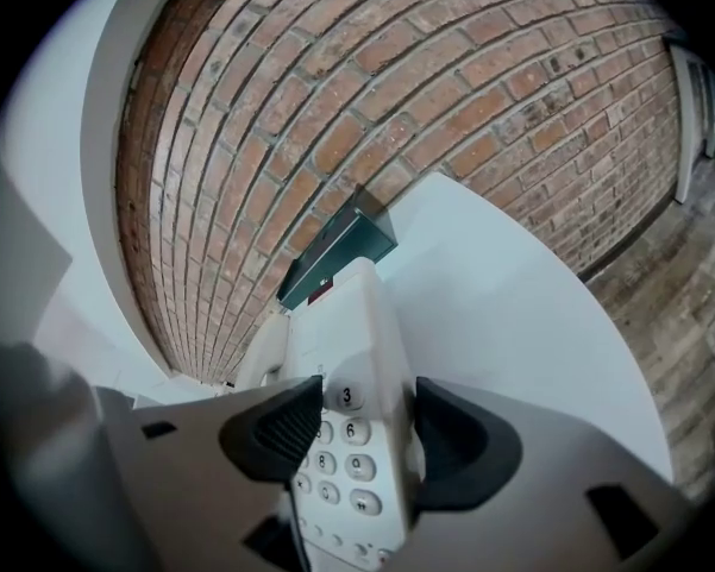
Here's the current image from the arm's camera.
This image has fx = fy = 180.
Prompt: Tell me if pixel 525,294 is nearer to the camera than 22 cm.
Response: Yes.

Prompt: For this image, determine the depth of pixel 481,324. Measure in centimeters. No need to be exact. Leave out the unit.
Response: 11

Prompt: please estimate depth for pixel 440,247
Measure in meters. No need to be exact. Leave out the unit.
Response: 0.18

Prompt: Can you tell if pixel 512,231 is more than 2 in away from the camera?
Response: Yes.

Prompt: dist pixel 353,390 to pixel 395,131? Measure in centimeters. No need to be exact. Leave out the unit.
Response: 36

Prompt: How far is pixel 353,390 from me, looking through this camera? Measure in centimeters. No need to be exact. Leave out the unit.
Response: 9

